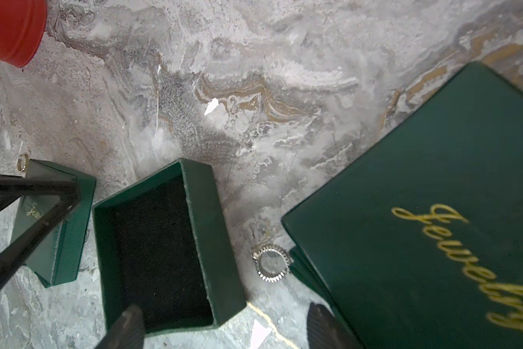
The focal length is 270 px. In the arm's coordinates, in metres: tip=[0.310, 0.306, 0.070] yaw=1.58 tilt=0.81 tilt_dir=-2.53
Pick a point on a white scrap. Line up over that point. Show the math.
White scrap: pixel (259, 339)
Spot straight below the gripper: (284, 286)
Offset right in the image ~ -0.016 m
Offset up in the image ~ -0.028 m
Image right, in the arm's axes = (cos(yaw), sin(yaw)) = (cos(1.58), sin(1.58)) = (-0.009, 1.000)
Image up, in the arm's axes = (-sin(yaw), cos(yaw)) = (-1.000, -0.009)
Move = offset right * image right + offset up * image up = -0.016 * (-0.009, 1.000) + (-0.028) * (-1.000, -0.009) = (0.028, -0.016) m
Goal = tip + move = (0.310, 0.306) + (0.028, -0.016) = (0.338, 0.290) m
Length of the move = sqrt(0.028**2 + (-0.016)**2) = 0.032 m
Lined up before the move (within 0.02 m)? 0.032 >= 0.02, so no
